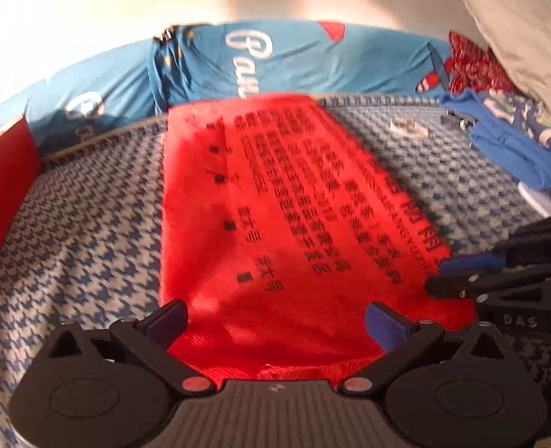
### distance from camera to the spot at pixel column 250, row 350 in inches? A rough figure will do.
6

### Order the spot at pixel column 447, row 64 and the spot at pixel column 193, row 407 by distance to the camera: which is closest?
spot at pixel column 193, row 407

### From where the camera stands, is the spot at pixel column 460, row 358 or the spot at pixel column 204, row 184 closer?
spot at pixel column 460, row 358

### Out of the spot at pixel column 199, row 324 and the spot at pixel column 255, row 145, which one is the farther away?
spot at pixel column 255, row 145

